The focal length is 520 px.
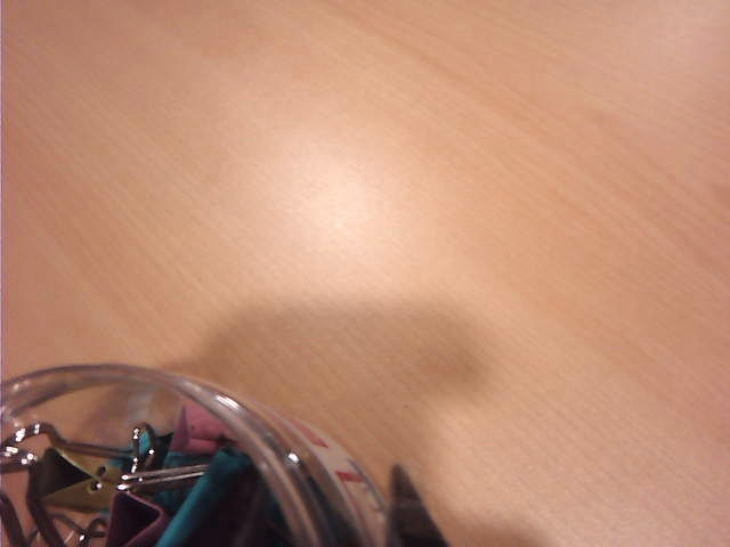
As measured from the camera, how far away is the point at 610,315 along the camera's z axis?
13.5 centimetres

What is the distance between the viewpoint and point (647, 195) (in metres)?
0.145

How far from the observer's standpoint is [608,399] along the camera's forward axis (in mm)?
127

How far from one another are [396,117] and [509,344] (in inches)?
3.33

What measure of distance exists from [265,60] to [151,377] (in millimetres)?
123

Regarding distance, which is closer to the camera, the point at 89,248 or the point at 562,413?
the point at 562,413

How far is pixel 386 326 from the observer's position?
0.147 meters

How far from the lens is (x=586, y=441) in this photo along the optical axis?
0.125 meters

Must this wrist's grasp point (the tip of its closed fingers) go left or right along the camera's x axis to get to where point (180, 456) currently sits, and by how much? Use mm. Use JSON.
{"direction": "left", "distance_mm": 34}

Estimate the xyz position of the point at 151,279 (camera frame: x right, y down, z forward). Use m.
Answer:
(-0.072, 0.003, 0.170)

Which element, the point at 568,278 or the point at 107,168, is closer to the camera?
the point at 568,278

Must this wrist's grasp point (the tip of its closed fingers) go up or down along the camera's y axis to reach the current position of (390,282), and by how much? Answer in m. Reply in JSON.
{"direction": "up", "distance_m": 0.034}

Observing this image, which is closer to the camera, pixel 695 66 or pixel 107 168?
pixel 695 66

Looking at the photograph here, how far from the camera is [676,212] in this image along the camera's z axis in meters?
0.141

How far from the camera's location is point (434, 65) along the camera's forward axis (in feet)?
0.586

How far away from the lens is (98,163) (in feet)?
0.641

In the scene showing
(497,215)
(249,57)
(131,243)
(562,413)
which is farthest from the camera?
(249,57)

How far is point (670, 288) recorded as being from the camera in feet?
0.440

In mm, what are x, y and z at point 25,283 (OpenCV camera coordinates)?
(-120, 4, 181)

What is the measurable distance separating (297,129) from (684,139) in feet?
0.395

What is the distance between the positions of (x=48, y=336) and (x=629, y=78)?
0.663 ft

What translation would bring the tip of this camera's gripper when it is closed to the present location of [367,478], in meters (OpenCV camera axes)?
(0.008, 0.015, 0.036)

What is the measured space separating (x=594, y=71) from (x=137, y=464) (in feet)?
0.561

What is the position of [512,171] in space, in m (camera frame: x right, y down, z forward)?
(0.043, -0.030, 0.157)

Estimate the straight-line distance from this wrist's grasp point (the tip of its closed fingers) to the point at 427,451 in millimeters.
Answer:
44

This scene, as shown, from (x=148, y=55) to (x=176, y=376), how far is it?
0.139 metres

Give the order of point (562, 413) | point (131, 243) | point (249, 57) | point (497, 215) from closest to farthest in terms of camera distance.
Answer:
1. point (562, 413)
2. point (497, 215)
3. point (131, 243)
4. point (249, 57)
